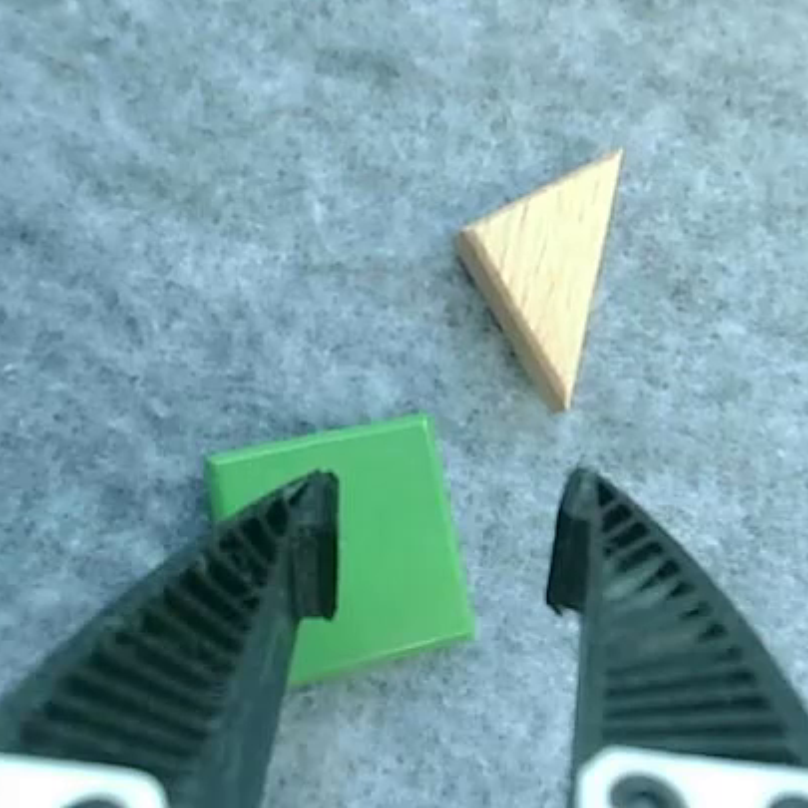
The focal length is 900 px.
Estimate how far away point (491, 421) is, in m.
0.153
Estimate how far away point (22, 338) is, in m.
0.140
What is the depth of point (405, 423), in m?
0.140
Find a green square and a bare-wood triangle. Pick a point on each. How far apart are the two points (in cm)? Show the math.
Green square: pixel (354, 549), depth ≈ 13.6 cm
Bare-wood triangle: pixel (551, 268), depth ≈ 15.1 cm
Gap across the image ≈ 5.4 cm
Depth gap = 15.1 - 13.6 = 1.5 cm
Straight-line distance = sqrt(gap across the image^2 + depth gap^2) = sqrt(5.4^2 + 1.5^2) = 5.6 cm
